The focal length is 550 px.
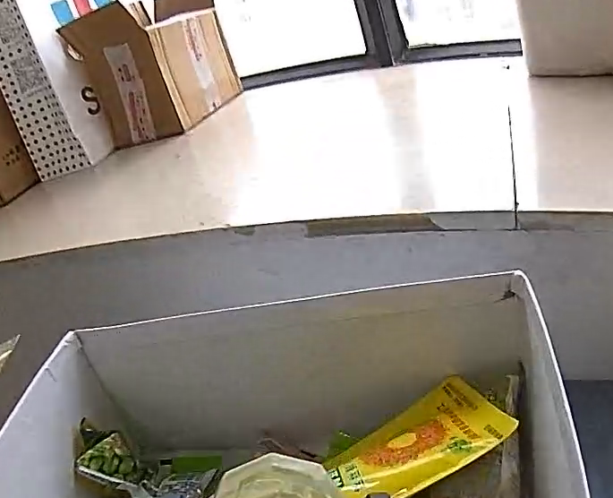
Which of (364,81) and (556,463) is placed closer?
(556,463)

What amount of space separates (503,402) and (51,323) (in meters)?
0.446

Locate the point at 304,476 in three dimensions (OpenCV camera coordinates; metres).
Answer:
(0.000, 0.048, 0.109)

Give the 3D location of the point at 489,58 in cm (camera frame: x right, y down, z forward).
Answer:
(26.7, -29.0, 75.1)

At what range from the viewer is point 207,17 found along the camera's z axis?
0.812m

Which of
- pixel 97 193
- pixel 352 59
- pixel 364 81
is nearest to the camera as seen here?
pixel 97 193

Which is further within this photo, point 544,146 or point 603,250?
point 544,146

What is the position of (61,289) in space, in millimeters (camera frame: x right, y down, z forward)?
(-235, 32, 492)

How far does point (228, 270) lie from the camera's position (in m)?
0.416

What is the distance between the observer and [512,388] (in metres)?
0.286

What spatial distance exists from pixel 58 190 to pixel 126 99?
0.162 metres

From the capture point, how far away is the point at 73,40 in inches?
27.23

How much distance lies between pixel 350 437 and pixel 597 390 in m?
0.181

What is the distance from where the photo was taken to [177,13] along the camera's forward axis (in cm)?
86.0

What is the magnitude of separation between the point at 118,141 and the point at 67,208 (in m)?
0.217

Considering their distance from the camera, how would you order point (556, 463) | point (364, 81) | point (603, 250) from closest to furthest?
1. point (556, 463)
2. point (603, 250)
3. point (364, 81)

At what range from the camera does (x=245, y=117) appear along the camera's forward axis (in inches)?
28.04

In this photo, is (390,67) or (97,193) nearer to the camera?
(97,193)

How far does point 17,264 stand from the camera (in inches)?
19.51

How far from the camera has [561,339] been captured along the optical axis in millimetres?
348

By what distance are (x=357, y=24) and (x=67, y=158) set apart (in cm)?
48.9

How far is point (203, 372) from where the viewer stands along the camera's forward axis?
1.110 ft

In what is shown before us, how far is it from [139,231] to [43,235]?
0.519 feet
